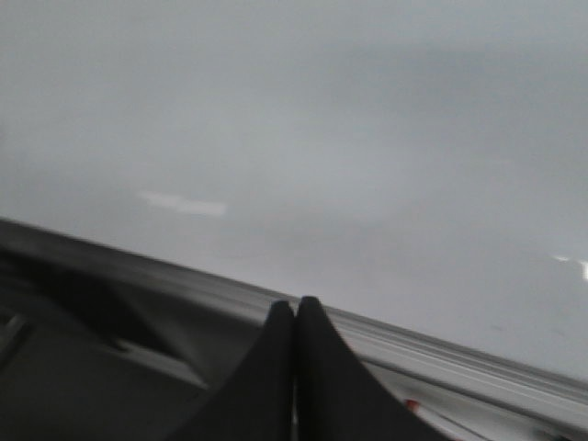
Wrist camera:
Could you estimate how far the spot at pixel x=381, y=259 is from the camera? Answer in a sentence.

By my estimate, the spot at pixel x=381, y=259 is 20.1 cm from the camera.

From this vantage point, how far off is the spot at pixel x=560, y=118? Answer in a sentence.

Along the camera's viewing axis, the spot at pixel x=560, y=118 is 17.5 cm out.

How far off is the spot at pixel x=381, y=259 from the spot at pixel x=543, y=246? Answer in a sentence.

distance from the spot at pixel x=543, y=246 to the spot at pixel x=381, y=259 is roughly 6.4 cm

What's the distance to the spot at pixel x=543, y=246 from the camera position? Answer in a sentence.

By my estimate, the spot at pixel x=543, y=246 is 17.8 cm from the camera.

How far back from the lens is the spot at pixel x=89, y=63? Answer in a sentence.

From where the picture was taken, the spot at pixel x=89, y=63 is about 25.3 cm away.

From the camera's viewpoint, is the spot at pixel x=521, y=398 closer in than the spot at pixel x=238, y=95? Answer yes or no.

Yes.

